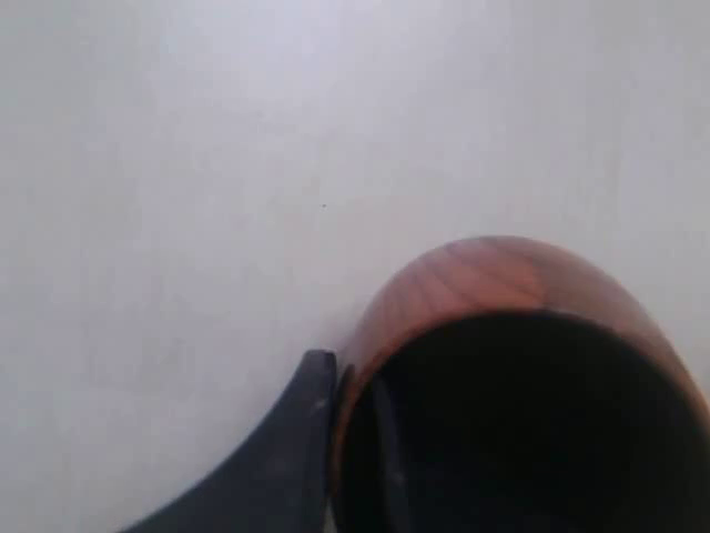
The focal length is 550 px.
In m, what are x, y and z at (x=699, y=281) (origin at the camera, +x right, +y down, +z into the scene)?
(0.137, 0.015, 0.219)

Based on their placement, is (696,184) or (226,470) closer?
(226,470)

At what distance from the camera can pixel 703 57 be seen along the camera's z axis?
22.7 cm

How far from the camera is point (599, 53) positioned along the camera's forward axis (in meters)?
0.212

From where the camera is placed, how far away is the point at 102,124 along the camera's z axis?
0.524 ft

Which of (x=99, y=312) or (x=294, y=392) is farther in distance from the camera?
(x=99, y=312)

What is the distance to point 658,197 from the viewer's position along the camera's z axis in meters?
0.216

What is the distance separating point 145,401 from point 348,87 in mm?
116

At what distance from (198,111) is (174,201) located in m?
0.029

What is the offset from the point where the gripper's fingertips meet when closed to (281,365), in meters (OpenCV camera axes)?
(-0.022, 0.006, 0.049)

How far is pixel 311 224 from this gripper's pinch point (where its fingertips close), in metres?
0.068

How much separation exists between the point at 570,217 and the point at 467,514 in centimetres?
16.2

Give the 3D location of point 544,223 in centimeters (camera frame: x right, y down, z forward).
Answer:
(7.0, -0.7, 20.0)

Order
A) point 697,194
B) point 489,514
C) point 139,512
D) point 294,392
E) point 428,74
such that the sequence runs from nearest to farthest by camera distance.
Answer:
1. point 489,514
2. point 294,392
3. point 139,512
4. point 428,74
5. point 697,194

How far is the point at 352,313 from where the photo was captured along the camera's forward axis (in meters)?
0.177

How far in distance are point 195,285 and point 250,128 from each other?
52mm

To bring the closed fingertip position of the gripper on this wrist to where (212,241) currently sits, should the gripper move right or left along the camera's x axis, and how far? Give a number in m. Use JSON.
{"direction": "left", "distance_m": 0.042}

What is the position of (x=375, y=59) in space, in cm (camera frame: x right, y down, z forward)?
(0.7, -6.2, 18.5)

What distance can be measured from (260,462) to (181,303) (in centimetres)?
9.7

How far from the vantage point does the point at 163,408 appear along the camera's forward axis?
16.0 cm

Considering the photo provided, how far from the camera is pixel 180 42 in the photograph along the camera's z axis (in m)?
0.167

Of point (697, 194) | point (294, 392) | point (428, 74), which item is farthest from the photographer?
point (697, 194)

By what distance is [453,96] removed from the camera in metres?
0.192

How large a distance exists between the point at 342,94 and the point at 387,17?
33mm

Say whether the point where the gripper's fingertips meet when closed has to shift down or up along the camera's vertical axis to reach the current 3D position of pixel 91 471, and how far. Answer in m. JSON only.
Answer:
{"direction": "down", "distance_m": 0.031}

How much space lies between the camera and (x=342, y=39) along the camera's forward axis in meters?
0.182

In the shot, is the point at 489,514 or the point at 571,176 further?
the point at 571,176
